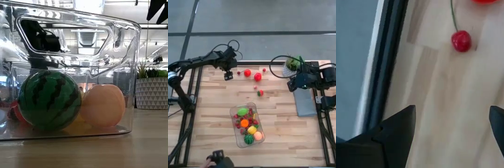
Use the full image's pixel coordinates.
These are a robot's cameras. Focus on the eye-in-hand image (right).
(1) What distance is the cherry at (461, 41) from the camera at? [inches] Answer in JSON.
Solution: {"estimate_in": 6.3}
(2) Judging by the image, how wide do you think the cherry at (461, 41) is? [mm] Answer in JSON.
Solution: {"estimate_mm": 21}
